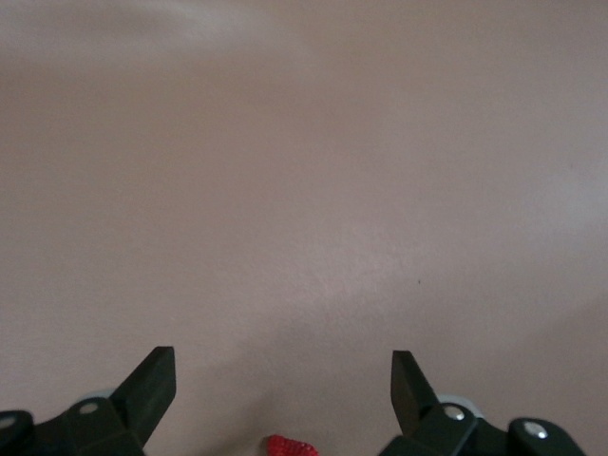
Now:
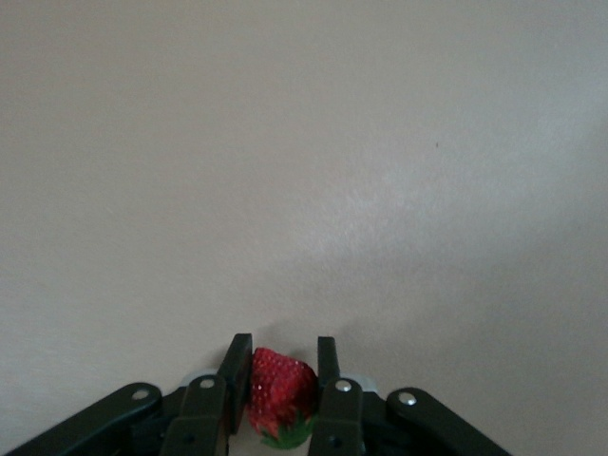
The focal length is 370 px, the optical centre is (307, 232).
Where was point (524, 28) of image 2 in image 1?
[488, 193]
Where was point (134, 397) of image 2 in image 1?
on the gripper
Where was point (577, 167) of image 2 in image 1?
[519, 308]
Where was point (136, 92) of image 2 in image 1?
[200, 224]
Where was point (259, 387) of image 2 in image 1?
moved
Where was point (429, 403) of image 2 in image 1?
on the gripper
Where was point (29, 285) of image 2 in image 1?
[107, 377]
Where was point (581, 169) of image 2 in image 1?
[522, 309]
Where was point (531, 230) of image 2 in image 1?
[483, 356]
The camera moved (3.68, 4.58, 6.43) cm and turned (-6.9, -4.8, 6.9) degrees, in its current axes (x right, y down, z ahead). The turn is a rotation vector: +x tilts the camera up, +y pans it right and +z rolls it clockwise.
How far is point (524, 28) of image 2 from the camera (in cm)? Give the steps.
Same point in image 1: (488, 193)
Lens distortion: small
With the camera's turn undone = (488, 193) rotated by (6.9, 4.8, -6.9) degrees = (524, 119)
Parallax in y = 119 - 28 = 91 px
Pixels from centre = 119 - 232 = -113 px
Depth = (focal length * move down - pixels from centre * move ahead) / parallax = (370 * 4.58 - (-113) * 6.43) / 91 = (1694.6 - (-726.59)) / 91 = 2421.19 / 91 = 26.6 cm
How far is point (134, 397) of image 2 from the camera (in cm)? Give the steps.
Same point in image 1: it moves with the camera, so can't triangulate
Depth by eye: about 10.7 cm
